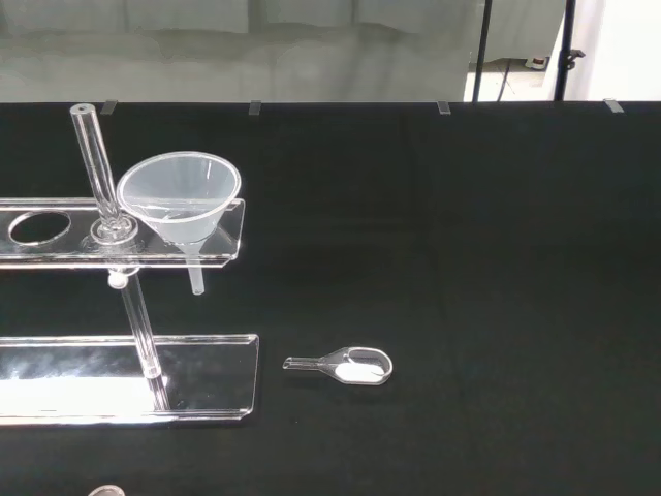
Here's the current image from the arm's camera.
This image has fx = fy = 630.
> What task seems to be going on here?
It looks like lab equipment is being set up or handled, with a funnel placed in a clear stand.
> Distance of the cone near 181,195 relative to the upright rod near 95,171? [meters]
Somewhere around 0.074 meters.
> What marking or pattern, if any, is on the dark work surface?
Mostly plain, with faint creases
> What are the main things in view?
Clear plastic stand, funnel, small clear scoop-like piece, black surface, grey backdrop
